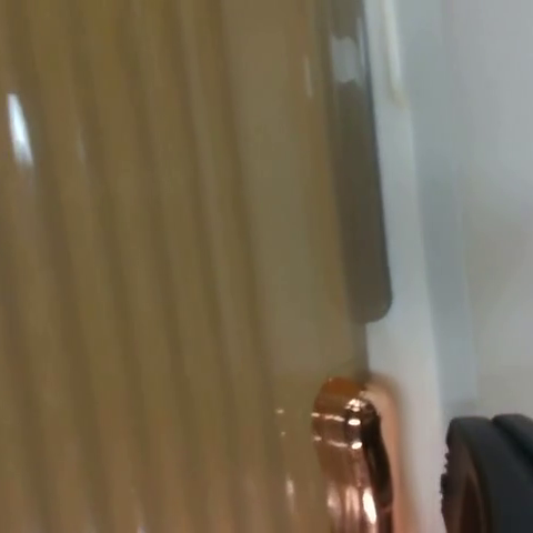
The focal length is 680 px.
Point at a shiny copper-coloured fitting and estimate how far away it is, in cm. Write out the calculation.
Location: (352, 455)
Opposite edges: (320, 463), (386, 450)
Apparent size = sqrt((386 - 320)^2 + (463 - 450)^2) = 67 px
Real size: about 1.3 cm
Distance = focal length * real size / apparent size = 680 * 1.3 / 67 = 13.2 cm
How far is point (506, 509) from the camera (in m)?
0.088
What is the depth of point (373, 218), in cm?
13.6
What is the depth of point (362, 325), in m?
0.137
